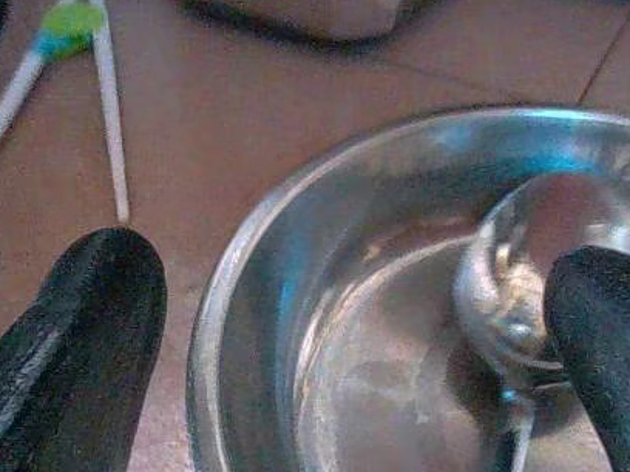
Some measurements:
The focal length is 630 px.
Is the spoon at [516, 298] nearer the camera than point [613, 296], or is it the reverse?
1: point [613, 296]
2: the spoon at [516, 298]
1
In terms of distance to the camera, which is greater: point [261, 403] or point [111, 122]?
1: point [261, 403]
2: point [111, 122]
2
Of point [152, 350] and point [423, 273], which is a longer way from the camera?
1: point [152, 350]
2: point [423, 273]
2
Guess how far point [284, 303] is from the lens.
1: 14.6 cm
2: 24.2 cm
1
